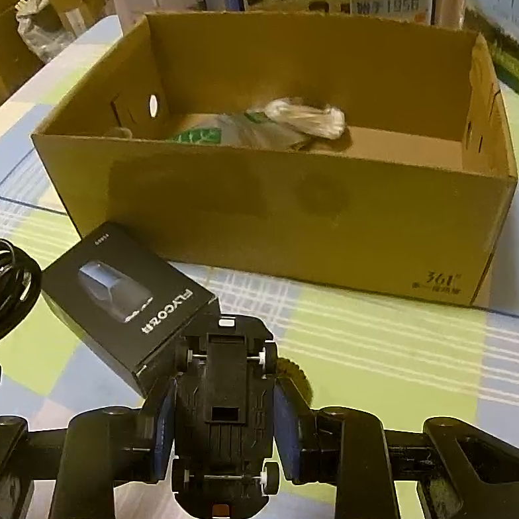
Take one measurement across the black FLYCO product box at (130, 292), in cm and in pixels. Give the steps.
Real size ≈ 8.3 cm
Opposite edges: (85, 344), (162, 258)
Size in pixels = √((162 - 85)² + (344 - 258)²) = 115 px
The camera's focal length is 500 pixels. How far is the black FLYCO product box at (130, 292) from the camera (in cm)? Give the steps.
Distance = focal length × real size / size in pixels = 500 × 8.3 / 115 = 36.1 cm
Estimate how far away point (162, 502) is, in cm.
28.8
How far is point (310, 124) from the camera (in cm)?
46.3
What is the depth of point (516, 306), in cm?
34.0
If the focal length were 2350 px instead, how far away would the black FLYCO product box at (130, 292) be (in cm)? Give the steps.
Distance = focal length × real size / size in pixels = 2350 × 8.3 / 115 = 169.6 cm
